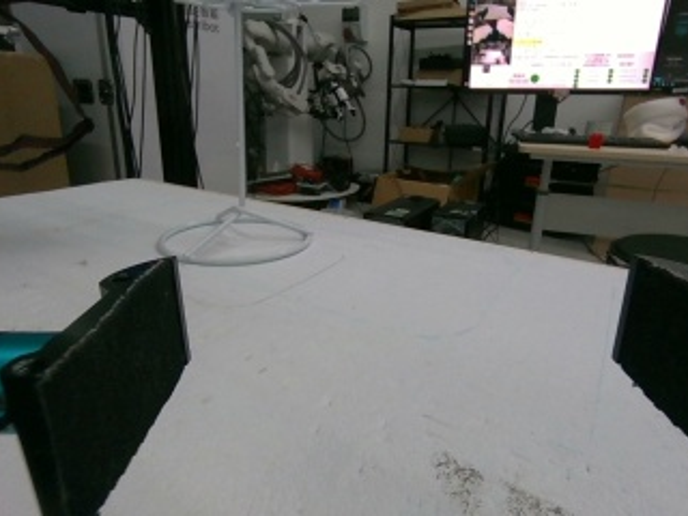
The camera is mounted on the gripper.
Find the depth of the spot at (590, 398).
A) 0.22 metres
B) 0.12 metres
A
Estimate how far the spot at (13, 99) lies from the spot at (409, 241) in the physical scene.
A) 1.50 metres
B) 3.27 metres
A
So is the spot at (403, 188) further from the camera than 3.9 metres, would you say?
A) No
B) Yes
A
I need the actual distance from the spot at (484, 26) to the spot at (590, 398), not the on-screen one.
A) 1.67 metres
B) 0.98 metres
A
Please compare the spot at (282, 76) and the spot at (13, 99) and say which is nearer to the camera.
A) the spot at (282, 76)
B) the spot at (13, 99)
B
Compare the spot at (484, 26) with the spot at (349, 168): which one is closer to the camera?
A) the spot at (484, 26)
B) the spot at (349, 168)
A
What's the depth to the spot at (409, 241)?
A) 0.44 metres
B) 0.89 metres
A
